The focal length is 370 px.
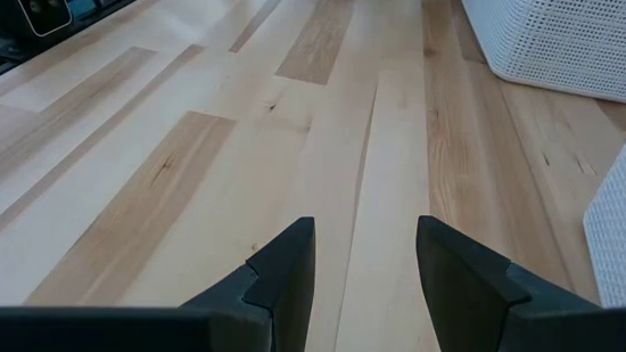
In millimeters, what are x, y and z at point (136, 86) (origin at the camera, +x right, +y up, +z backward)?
(-136, 69, -290)

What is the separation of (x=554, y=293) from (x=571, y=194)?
23.6cm

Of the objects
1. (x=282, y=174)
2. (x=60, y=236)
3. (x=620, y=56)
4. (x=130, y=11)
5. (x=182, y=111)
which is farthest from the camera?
(x=130, y=11)

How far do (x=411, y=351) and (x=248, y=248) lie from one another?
0.305ft

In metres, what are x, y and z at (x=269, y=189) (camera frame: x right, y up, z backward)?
(-0.026, -0.008, -0.226)

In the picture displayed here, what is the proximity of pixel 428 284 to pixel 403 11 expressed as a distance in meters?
0.47

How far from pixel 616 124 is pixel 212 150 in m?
0.35

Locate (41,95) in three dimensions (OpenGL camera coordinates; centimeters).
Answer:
(-19.2, 5.7, -26.8)

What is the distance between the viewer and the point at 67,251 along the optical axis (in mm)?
184

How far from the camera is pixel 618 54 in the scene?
312 millimetres

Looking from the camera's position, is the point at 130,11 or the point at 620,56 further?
the point at 130,11

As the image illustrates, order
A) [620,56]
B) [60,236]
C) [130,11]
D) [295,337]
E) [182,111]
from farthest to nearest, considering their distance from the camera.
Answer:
[130,11], [620,56], [182,111], [60,236], [295,337]

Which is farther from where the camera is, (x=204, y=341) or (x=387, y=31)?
(x=387, y=31)

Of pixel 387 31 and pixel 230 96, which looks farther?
pixel 387 31

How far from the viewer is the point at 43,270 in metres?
0.18

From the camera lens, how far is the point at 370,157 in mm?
257

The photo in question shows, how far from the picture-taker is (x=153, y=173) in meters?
0.23

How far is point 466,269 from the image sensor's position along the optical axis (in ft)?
0.23

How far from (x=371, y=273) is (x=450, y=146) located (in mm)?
134

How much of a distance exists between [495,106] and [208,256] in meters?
0.28

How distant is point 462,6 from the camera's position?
524 millimetres

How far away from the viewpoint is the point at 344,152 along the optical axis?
0.849 feet

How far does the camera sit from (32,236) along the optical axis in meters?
0.19
